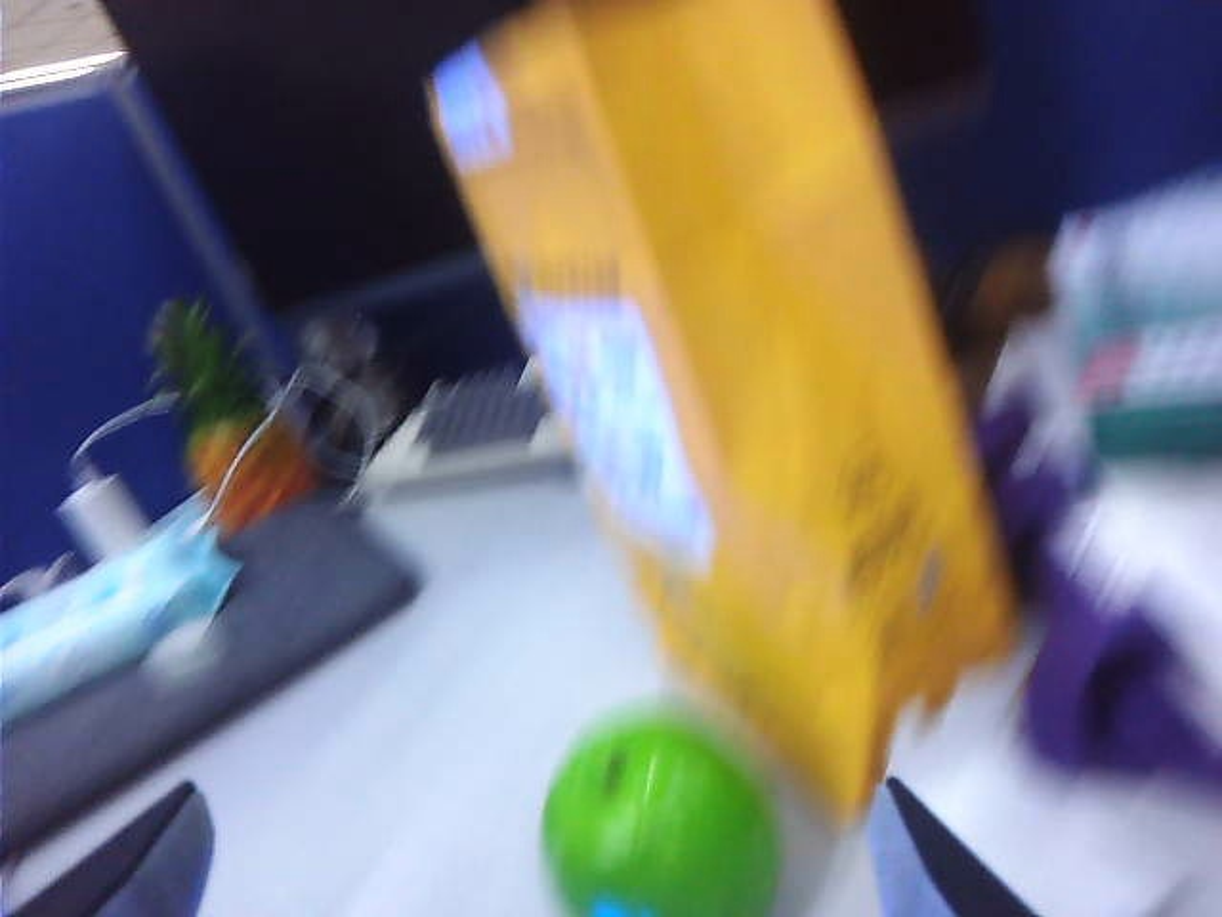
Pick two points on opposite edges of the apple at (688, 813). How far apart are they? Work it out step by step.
Real span ~ 7.8 cm
Edges: (543, 813), (772, 813)
Apparent span = 772 - 543 = 229 px
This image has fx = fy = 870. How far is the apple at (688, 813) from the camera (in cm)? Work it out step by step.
Depth = focal length * real span / apparent span = 870 * 7.8 / 229 = 29.6 cm
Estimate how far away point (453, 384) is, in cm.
92.5
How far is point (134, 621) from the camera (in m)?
0.630
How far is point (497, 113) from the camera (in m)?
0.280
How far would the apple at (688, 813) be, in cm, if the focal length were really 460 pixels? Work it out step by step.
Depth = focal length * real span / apparent span = 460 * 7.8 / 229 = 15.7 cm
